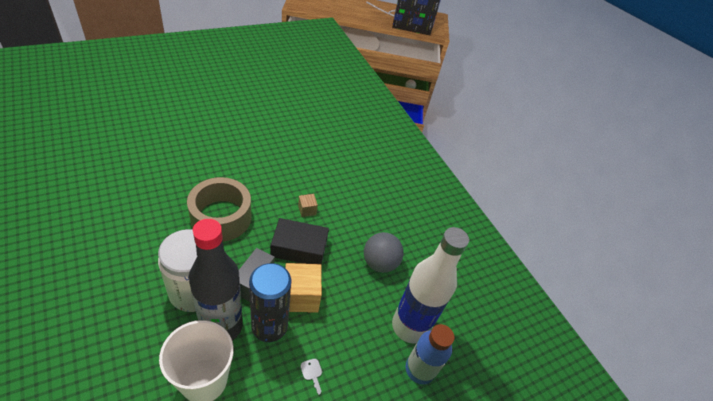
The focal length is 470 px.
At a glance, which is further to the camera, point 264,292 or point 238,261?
point 238,261

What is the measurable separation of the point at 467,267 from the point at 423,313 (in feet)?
0.685

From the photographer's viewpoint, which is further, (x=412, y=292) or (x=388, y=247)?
(x=388, y=247)

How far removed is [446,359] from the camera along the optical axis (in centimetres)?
61.2

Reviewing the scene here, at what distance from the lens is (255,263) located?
70.8cm

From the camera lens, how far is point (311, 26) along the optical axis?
4.147ft

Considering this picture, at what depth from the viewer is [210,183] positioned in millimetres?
790

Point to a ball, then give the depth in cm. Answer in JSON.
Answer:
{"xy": [383, 252], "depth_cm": 73.5}

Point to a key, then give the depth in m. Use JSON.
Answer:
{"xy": [312, 372], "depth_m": 0.652}

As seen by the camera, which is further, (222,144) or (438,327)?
(222,144)

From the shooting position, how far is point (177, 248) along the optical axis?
24.62 inches

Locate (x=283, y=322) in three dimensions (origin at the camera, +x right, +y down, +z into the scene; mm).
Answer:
(-101, 169, 645)

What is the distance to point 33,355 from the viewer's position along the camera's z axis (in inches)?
24.26

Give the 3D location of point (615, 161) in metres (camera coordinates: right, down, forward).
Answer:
(1.175, -0.175, 2.116)

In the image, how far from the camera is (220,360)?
629 mm

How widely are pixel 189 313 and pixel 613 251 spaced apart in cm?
161.8

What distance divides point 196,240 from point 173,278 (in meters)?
0.143

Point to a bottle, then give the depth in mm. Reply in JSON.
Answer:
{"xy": [430, 288], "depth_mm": 598}

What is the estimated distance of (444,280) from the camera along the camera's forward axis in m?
0.589

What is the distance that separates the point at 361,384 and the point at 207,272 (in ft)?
0.904
